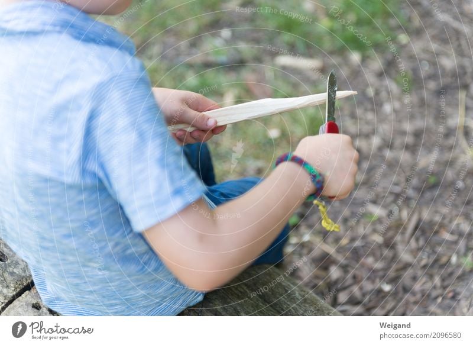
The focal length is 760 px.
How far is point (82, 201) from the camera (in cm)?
80.5
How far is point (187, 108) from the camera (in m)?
0.962
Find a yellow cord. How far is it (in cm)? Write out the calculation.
Location: (326, 218)
Endpoints: (316, 200), (334, 231)
Apparent size = √((334 − 316)² + (231 − 200)²) = 36 px
Real size ≈ 4.6 cm
Depth = focal length × real size ÷ apparent size = 760 × 4.6 ÷ 36 = 97.1 cm
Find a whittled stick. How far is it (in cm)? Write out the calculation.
Location: (261, 109)
Endpoints: (169, 126), (355, 91)
Apparent size = √((355 − 169)² + (126 − 91)²) = 189 px
Real size ≈ 23.1 cm
Depth = focal length × real size ÷ apparent size = 760 × 23.1 ÷ 189 = 92.9 cm
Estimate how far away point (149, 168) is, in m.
0.760
